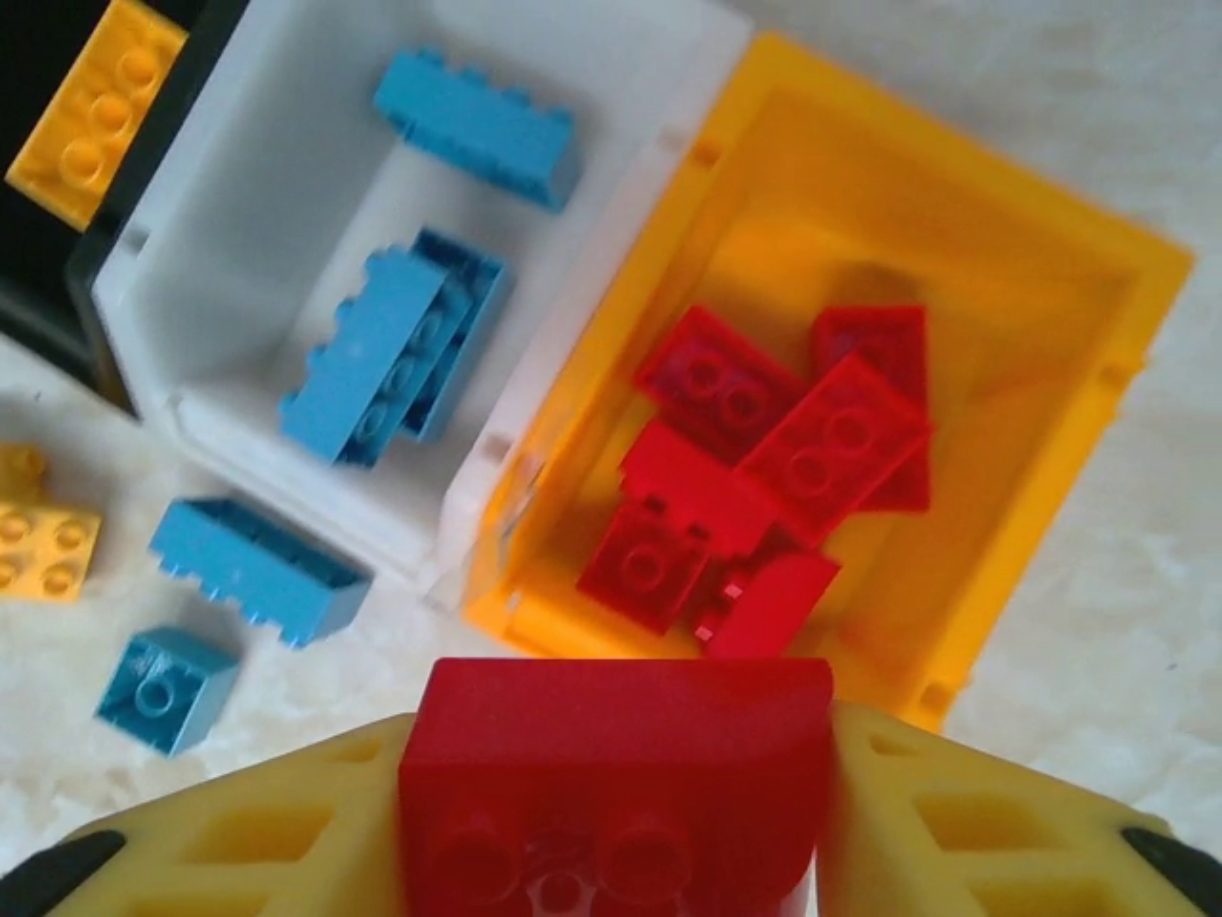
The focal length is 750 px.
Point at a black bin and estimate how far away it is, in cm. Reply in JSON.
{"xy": [39, 287], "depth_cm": 23.7}
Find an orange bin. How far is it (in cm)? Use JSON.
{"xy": [1070, 383], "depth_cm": 18.6}
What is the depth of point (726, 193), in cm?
20.9
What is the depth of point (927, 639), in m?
0.187
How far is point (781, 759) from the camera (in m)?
0.075
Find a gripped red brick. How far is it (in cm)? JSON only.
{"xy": [615, 755], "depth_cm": 7.2}
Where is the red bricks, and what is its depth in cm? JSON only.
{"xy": [774, 461], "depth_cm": 21.9}
